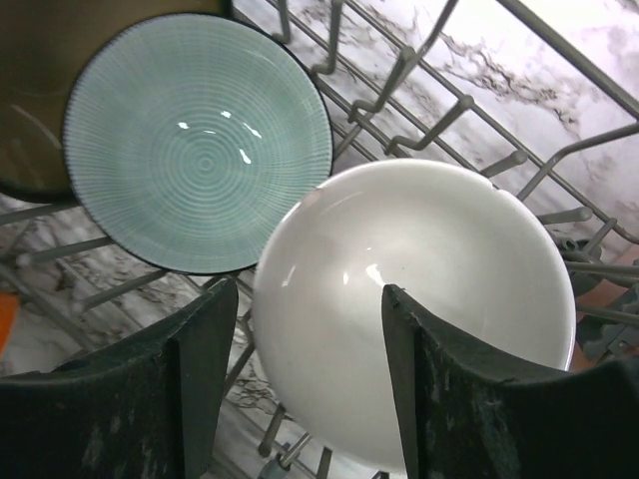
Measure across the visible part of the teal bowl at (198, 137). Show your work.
Physical size ≈ 11.0 cm
Edge pixels: (111, 236), (273, 41)
Apparent size = √((273 − 111)² + (236 − 41)²) = 254 px
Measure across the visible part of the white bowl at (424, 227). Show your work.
Physical size ≈ 11.5 cm
Edge pixels: (271, 383), (535, 218)
Apparent size = √((535 − 271)² + (383 − 218)²) = 311 px
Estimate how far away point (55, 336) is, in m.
0.256
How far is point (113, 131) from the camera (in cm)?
17.4
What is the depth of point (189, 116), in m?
0.195
